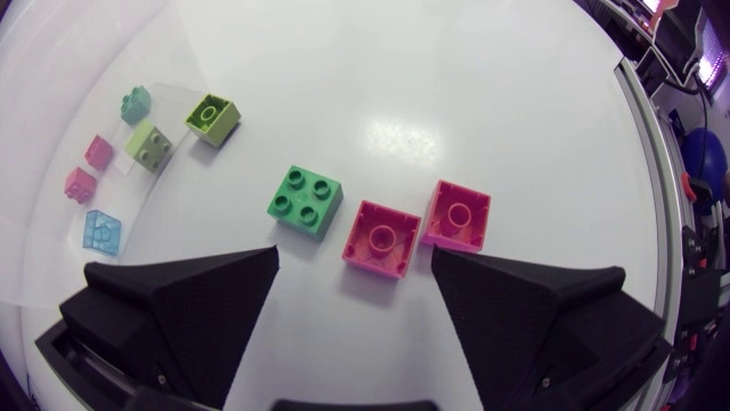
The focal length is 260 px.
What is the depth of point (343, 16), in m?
0.241
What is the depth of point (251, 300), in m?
0.077
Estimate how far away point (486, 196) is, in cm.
12.8
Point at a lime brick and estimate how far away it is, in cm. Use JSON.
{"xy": [213, 118], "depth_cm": 16.6}
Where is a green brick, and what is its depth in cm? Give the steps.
Pixel: (305, 200)
Edge pixels: (293, 227), (318, 175)
Span in pixels = √((318 - 293)² + (227 - 175)²) = 58 px
Real span ≈ 3.2 cm
Distance = focal length × real span / span in pixels = 260 × 3.2 / 58 = 14.3 cm
